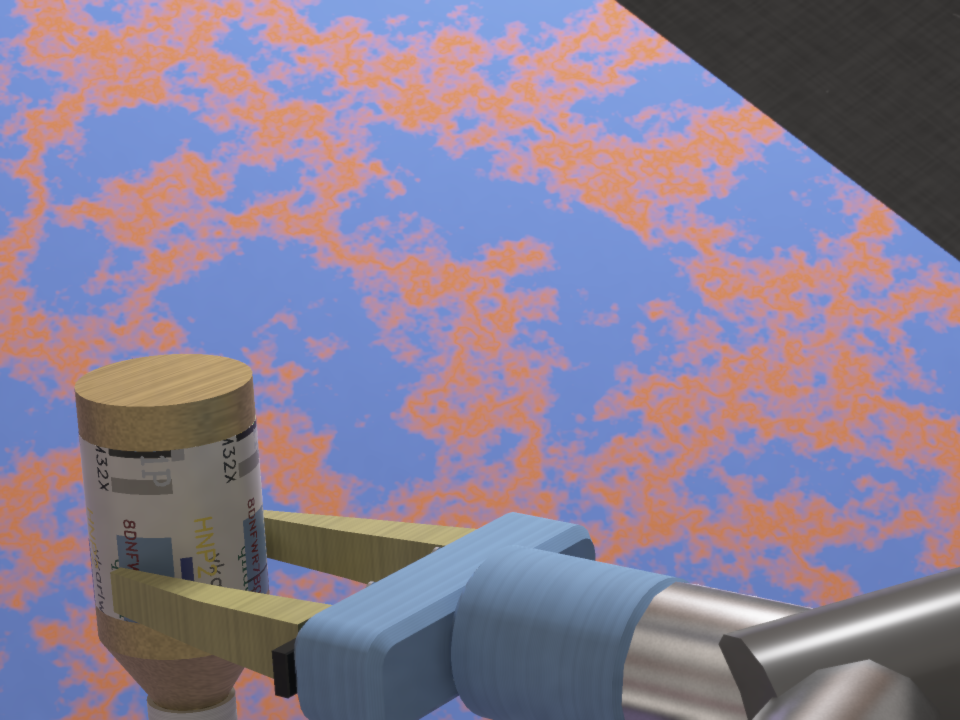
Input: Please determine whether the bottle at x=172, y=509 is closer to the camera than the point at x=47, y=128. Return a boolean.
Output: true
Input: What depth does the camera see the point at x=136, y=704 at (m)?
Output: 1.10 m
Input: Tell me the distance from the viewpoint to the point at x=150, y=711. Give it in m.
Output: 0.94 m
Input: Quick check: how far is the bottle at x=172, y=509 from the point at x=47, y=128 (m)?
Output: 0.43 m
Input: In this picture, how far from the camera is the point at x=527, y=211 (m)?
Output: 1.27 m
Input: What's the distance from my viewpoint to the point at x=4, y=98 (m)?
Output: 1.31 m
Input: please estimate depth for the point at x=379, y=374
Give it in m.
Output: 1.21 m
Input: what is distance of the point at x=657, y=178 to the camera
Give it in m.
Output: 1.28 m
